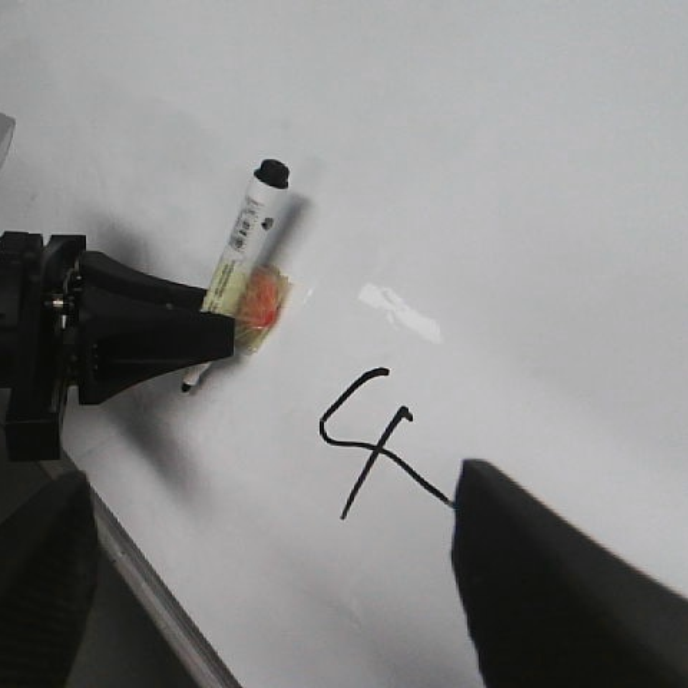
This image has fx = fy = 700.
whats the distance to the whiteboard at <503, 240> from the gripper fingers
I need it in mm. 174 mm.
